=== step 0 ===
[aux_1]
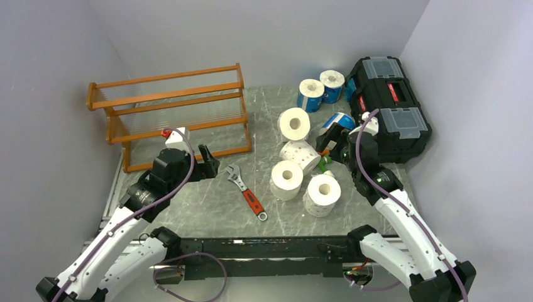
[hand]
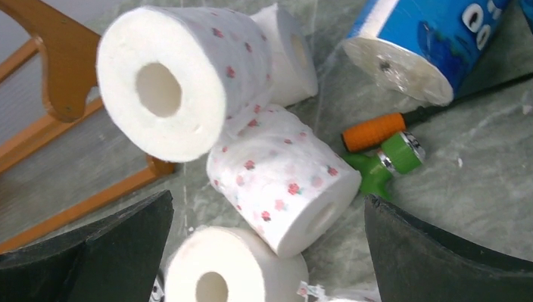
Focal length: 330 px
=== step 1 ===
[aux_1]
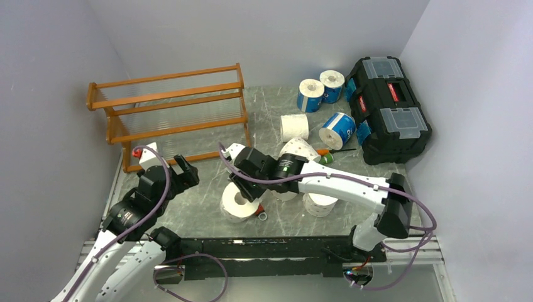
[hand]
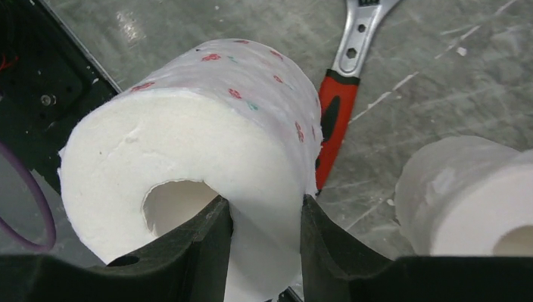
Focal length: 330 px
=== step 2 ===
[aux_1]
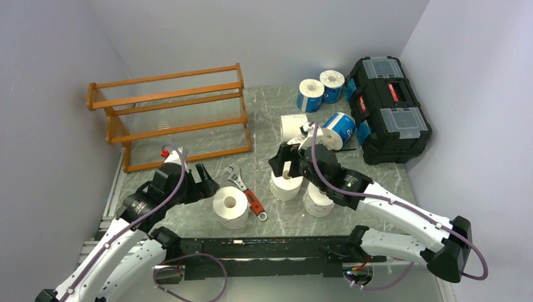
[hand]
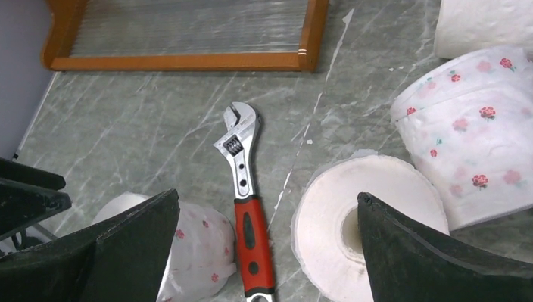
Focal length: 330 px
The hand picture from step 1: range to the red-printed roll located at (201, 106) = 113mm
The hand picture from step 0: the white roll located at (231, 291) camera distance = 280mm
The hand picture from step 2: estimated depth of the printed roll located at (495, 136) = 215mm
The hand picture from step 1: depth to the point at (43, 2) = 307mm
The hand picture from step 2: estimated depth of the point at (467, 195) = 222mm
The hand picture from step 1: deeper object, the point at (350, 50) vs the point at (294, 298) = the point at (294, 298)
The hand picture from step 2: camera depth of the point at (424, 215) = 223mm
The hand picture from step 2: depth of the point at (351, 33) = 397mm
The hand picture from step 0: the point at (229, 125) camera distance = 247mm
